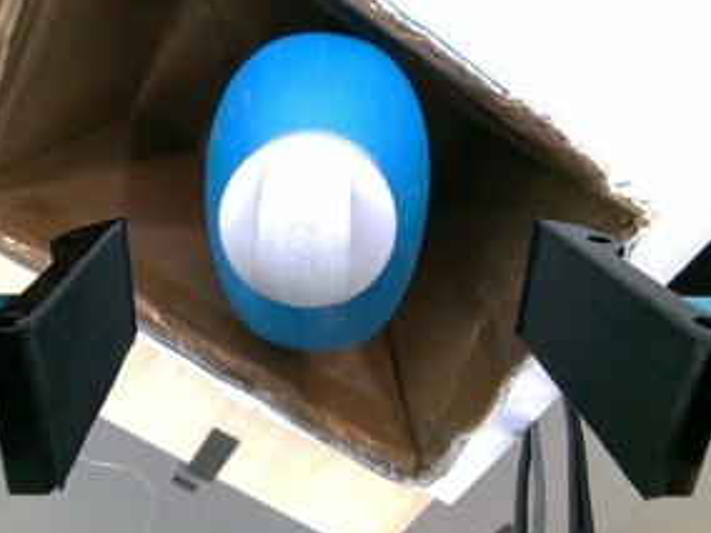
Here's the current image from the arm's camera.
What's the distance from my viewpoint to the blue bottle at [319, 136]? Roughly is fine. The distance from the camera to the blue bottle at [319, 136] is 92mm.
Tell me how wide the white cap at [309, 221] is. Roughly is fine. For the white cap at [309, 221], the width is 31mm.
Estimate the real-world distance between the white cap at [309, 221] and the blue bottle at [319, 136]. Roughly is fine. Going straight from the white cap at [309, 221] to the blue bottle at [319, 136] covers 15mm.
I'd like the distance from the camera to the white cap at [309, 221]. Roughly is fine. Relative to the camera, the white cap at [309, 221] sits at a depth of 89mm.
